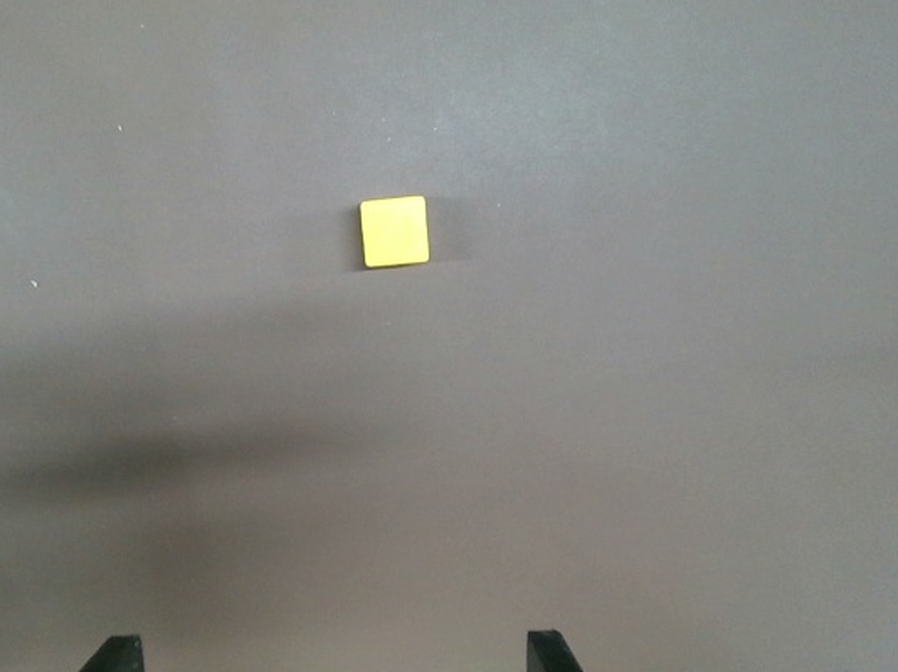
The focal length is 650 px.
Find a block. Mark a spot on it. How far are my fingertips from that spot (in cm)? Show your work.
Where the fingertips would meet: pixel (336, 642), depth ≈ 16.4 cm
Block: pixel (392, 222), depth ≈ 50.2 cm
Forward = object depth − fingertip depth = 50.2 − 16.4 = 33.8 cm
Right of the fingertips ≈ 2.1 cm
Down from the fingertips ≈ -20.1 cm
Distance = √(forward² + right² + down²) = √(33.8² + 2.1² + (-20.1)²) = 39.4 cm
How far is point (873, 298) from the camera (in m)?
0.56
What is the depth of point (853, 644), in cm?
66.4
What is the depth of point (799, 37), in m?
0.50
